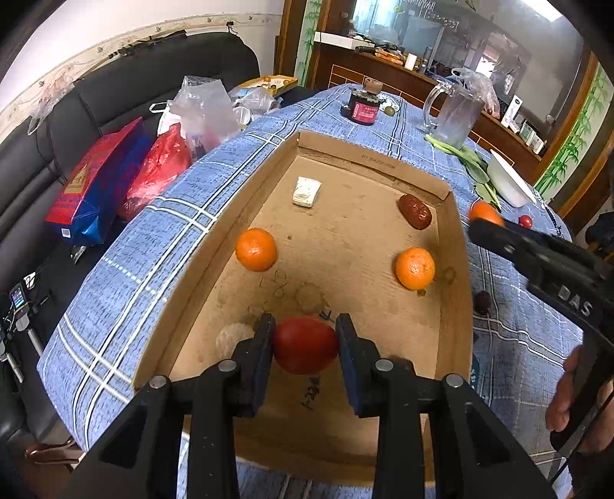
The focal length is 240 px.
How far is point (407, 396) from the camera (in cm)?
5.8
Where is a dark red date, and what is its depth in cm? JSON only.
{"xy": [415, 211], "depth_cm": 22.8}
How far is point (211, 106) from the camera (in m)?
0.530
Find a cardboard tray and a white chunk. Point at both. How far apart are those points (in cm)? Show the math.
Cardboard tray: at (456, 246), depth ~ 20.5 cm
White chunk: at (307, 191), depth ~ 20.6 cm
Gap in the image plane ~ 16.0 cm
Depth gap = 20.6 - 20.5 = 0.1 cm
Distance = sqrt(gap in the image plane**2 + depth gap**2) = sqrt(16.0**2 + 0.1**2) = 16.0 cm
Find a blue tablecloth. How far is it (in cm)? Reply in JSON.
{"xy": [127, 261], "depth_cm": 15.4}
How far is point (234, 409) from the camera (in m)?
0.062
